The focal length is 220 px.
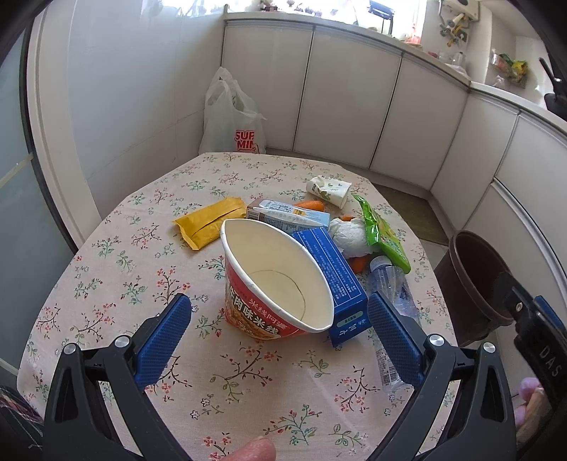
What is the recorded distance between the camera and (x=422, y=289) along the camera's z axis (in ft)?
0.974

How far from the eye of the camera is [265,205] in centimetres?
32.9

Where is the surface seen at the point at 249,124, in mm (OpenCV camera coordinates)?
(-123, -446, 805)

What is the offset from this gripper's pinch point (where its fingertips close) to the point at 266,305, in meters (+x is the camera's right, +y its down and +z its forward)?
(-0.010, 0.020, 0.033)

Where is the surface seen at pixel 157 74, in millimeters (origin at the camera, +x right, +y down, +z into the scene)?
(-369, -484, 450)

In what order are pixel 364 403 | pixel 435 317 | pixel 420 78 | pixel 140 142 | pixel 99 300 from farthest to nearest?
pixel 420 78
pixel 140 142
pixel 435 317
pixel 99 300
pixel 364 403

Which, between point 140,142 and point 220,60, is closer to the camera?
point 140,142

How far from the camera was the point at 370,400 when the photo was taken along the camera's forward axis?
17.4cm

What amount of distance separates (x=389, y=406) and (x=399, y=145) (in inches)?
42.86

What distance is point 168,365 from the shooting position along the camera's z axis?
17.8 centimetres

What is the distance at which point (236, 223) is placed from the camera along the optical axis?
0.232m

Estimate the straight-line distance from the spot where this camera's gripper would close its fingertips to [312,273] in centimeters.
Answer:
8.0

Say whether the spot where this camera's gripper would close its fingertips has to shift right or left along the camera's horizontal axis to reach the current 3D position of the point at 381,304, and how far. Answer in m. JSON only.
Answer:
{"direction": "right", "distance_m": 0.049}

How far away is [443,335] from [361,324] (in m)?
0.163

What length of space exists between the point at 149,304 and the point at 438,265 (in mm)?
561

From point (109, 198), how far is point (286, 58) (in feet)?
2.867

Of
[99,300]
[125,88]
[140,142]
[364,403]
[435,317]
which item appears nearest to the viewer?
[364,403]

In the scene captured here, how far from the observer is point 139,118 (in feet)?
1.509

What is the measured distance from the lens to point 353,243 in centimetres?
29.5

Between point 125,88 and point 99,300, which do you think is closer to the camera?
point 99,300

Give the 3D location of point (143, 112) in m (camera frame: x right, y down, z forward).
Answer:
(-0.393, -0.352, 0.468)

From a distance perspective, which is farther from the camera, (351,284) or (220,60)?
(220,60)

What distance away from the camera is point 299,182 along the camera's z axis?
0.476 m

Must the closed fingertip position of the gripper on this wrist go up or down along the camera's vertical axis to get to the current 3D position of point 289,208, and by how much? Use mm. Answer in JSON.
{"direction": "up", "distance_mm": 76}

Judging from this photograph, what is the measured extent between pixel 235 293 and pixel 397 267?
0.686 ft

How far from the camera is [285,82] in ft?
2.657

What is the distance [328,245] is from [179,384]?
9.14 inches
